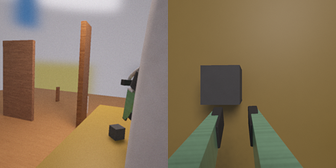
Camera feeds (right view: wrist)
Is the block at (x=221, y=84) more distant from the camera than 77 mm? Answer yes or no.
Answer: Yes.
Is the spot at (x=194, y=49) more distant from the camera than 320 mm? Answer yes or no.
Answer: No.
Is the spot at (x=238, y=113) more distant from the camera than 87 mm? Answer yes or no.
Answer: Yes.
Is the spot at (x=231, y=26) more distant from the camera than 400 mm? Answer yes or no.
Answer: No.
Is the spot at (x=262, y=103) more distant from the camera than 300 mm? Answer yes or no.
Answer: No.
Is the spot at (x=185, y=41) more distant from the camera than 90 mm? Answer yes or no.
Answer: Yes.
